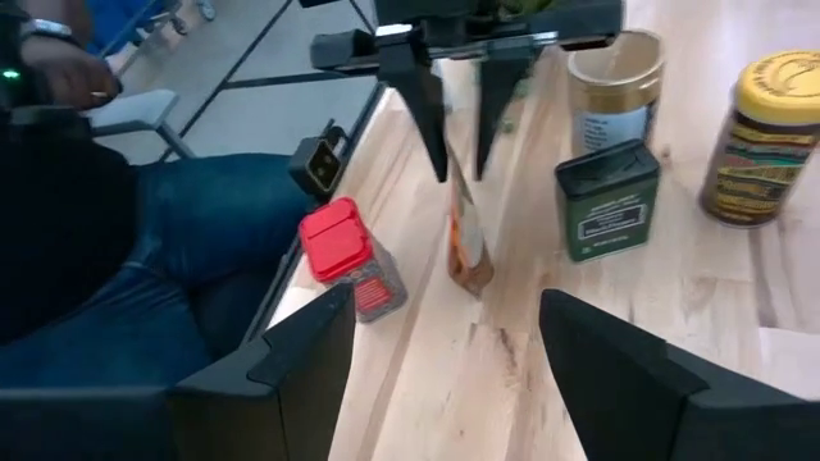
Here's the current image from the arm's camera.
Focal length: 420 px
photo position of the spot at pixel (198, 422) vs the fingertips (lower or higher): Lower
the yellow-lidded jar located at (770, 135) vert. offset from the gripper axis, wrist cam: 1.1 inches up
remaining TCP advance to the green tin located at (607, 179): 5.9 inches
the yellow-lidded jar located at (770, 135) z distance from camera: 8.9 inches
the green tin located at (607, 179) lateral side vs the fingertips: Right
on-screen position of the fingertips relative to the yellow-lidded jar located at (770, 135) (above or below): Below
